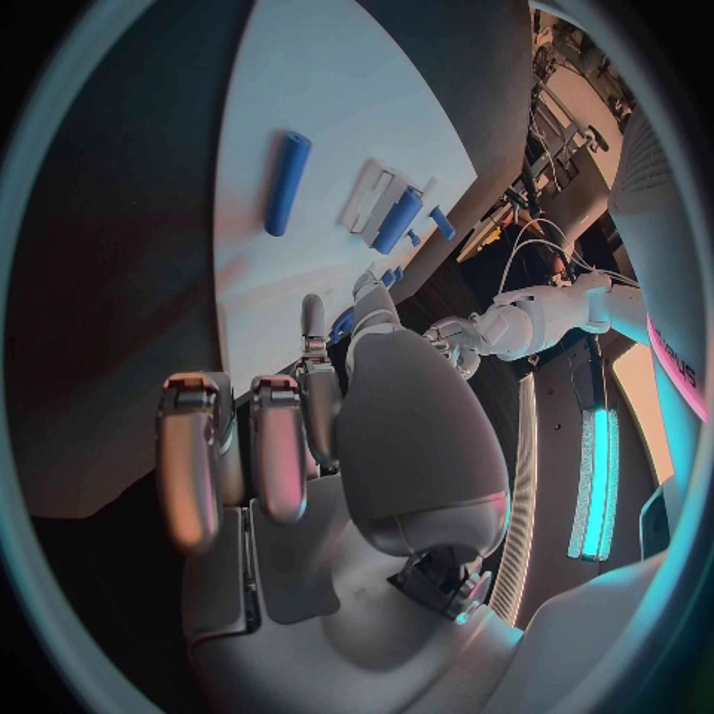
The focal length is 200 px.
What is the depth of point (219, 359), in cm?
18.5
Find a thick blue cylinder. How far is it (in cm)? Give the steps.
Position in the image: (408, 207)
Opposite edges: (378, 249), (417, 192)
Apparent size = sqrt((417 - 378)^2 + (249 - 192)^2) = 69 px
Physical size ≈ 5.9 cm
Depth = focal length * physical size / apparent size = 200 * 5.9 / 69 = 17.1 cm
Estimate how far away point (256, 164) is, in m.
0.08
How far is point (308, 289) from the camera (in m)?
0.22
